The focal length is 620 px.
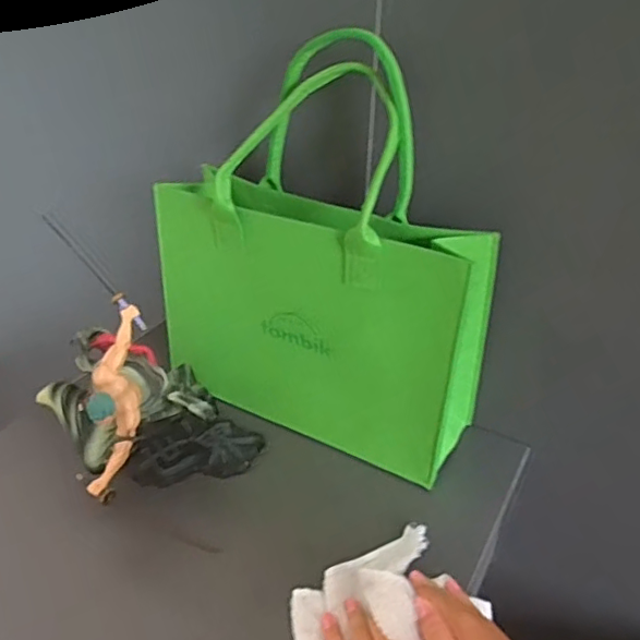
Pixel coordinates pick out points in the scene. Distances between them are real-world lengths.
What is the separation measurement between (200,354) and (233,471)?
151 millimetres

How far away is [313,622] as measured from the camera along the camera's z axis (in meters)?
0.511

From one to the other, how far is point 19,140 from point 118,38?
0.343 meters

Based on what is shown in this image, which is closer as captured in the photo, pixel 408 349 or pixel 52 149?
pixel 408 349

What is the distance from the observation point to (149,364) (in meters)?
0.632

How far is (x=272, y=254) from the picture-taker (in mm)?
620

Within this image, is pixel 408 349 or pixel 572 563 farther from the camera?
pixel 572 563

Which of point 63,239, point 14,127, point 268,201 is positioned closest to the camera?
point 268,201

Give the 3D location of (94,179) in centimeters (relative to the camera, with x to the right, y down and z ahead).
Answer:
(-55.3, -34.4, 152.7)

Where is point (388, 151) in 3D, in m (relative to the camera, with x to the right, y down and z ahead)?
(0.060, -0.147, 0.542)

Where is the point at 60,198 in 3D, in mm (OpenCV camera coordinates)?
(-637, -297, 1530)

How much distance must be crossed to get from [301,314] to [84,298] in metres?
1.184

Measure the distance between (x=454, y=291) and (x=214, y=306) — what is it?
283 millimetres

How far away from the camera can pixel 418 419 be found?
619mm

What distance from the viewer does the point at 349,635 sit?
48.6 centimetres

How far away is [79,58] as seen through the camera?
4.392ft

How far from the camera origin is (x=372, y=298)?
59.0 centimetres

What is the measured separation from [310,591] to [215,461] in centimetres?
18.5

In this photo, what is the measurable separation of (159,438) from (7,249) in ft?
3.628

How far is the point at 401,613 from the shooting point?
45.4 centimetres

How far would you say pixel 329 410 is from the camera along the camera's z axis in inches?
26.90

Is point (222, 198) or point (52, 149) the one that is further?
point (52, 149)

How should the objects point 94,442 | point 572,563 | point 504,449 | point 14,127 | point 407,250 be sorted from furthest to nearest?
point 14,127 → point 572,563 → point 504,449 → point 94,442 → point 407,250
